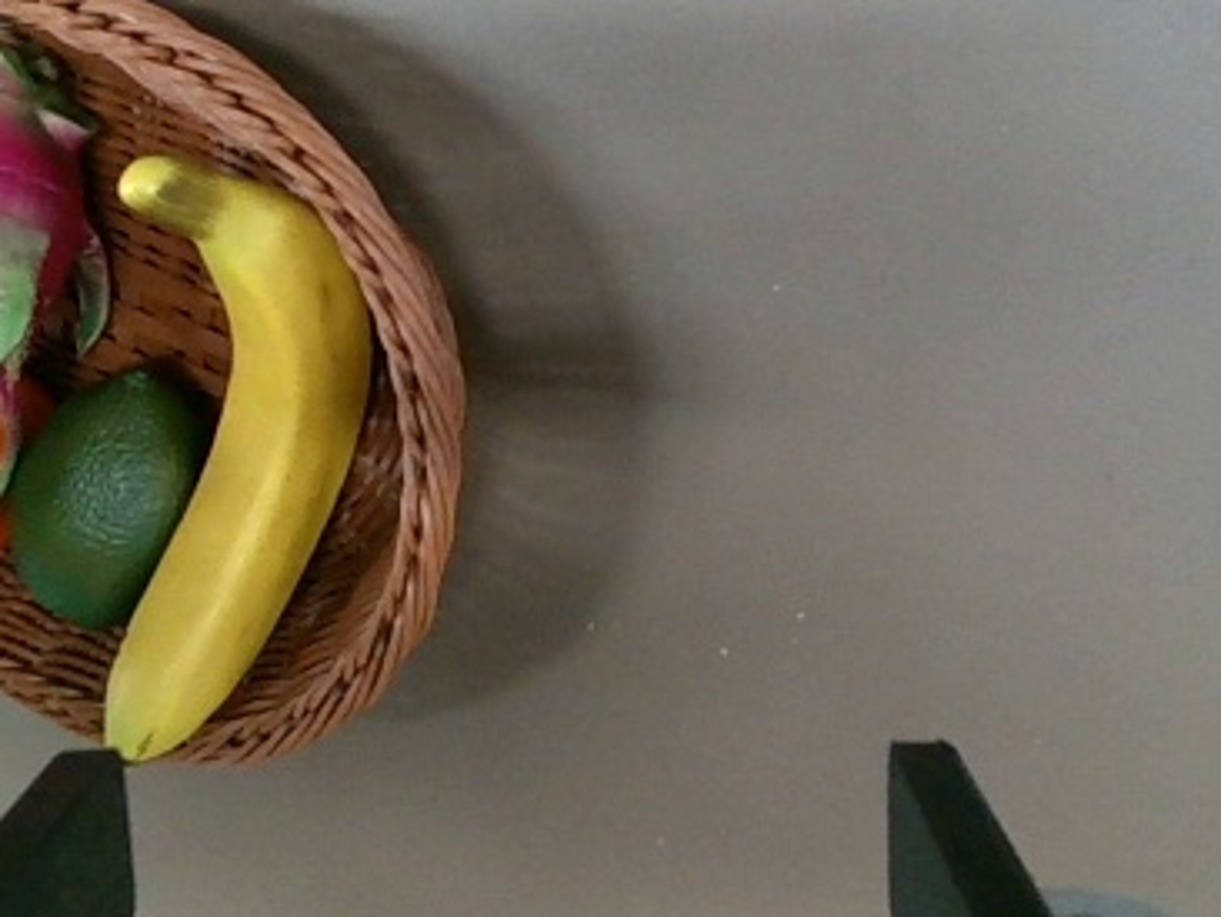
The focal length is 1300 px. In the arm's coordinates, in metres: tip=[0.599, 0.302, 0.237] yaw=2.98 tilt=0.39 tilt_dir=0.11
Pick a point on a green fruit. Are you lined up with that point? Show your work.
Green fruit: pixel (108, 471)
Where the gripper would land: (846, 340)
Error right in the image ≈ -0.217 m
Error up in the image ≈ -0.044 m
Image right, in the arm's axes = (cos(yaw), sin(yaw)) = (cos(2.98), sin(2.98)) = (-0.987, 0.161)
Image up, in the arm's axes = (-sin(yaw), cos(yaw)) = (-0.161, -0.987)
Move = error right × image right + error up × image up = -0.217 × (-0.987, 0.161) + (-0.044) × (-0.161, -0.987) = (0.221, 0.008) m
Goal = tip + move = (0.599, 0.302) + (0.221, 0.008) = (0.820, 0.310) m
Distance to move = √(0.221² + 0.008²) = 0.221 m
Lined up (within 0.02 m)? 0.221 ≥ 0.02, so no
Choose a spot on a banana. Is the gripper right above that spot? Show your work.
Banana: pixel (295, 305)
Where the gripper would land: (846, 340)
Error right in the image ≈ -0.148 m
Error up in the image ≈ 0.013 m
Image right, in the arm's axes = (cos(yaw), sin(yaw)) = (cos(2.98), sin(2.98)) = (-0.987, 0.161)
Image up, in the arm's axes = (-sin(yaw), cos(yaw)) = (-0.161, -0.987)
Move = error right × image right + error up × image up = -0.148 × (-0.987, 0.161) + 0.013 × (-0.161, -0.987) = (0.144, -0.037) m
Goal = tip + move = (0.599, 0.302) + (0.144, -0.037) = (0.743, 0.265) m
Distance to move = √(0.144² + (-0.037)²) = 0.149 m
Lined up (within 0.02 m)? 0.149 ≥ 0.02, so no
